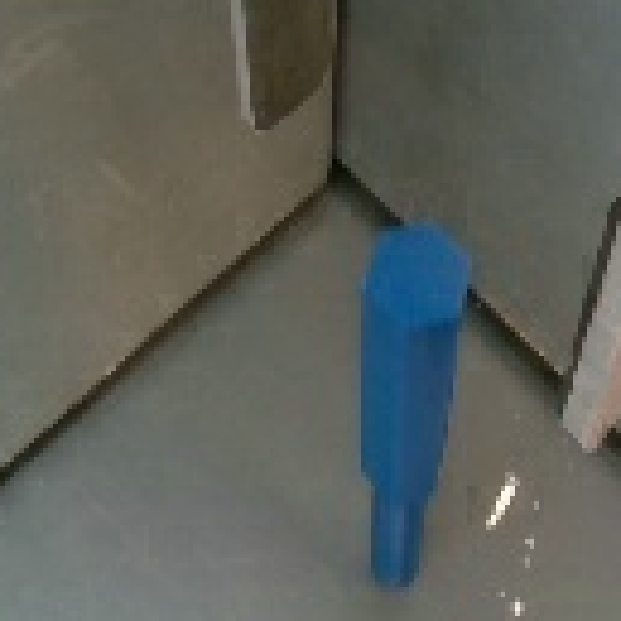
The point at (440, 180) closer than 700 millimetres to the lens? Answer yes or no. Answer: yes
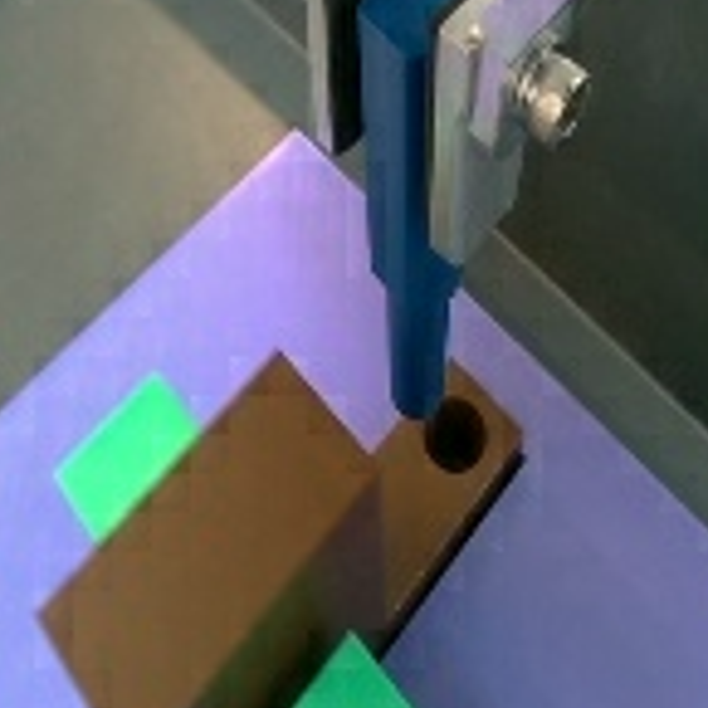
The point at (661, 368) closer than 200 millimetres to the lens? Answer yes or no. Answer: no
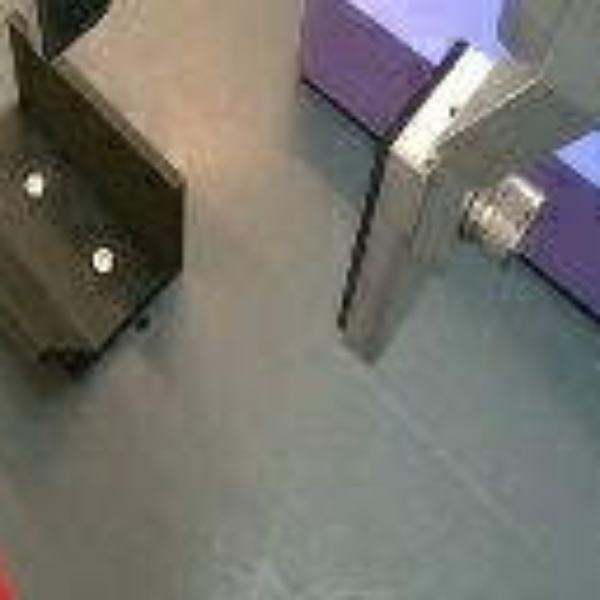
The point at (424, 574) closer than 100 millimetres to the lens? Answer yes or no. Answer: no
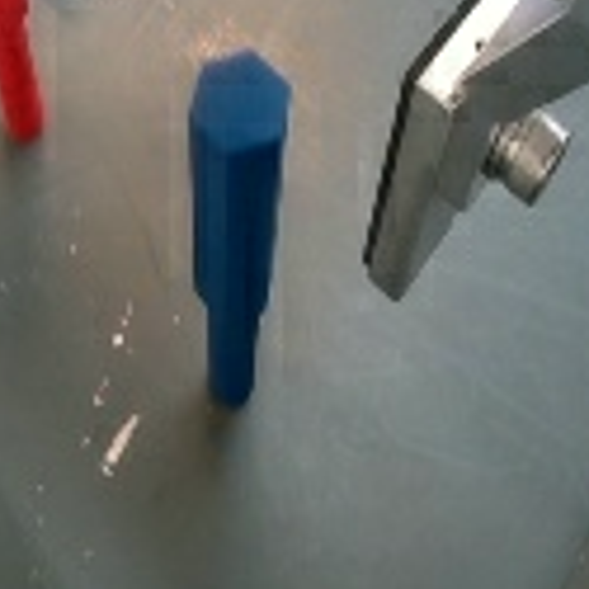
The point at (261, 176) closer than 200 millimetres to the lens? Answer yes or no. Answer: yes
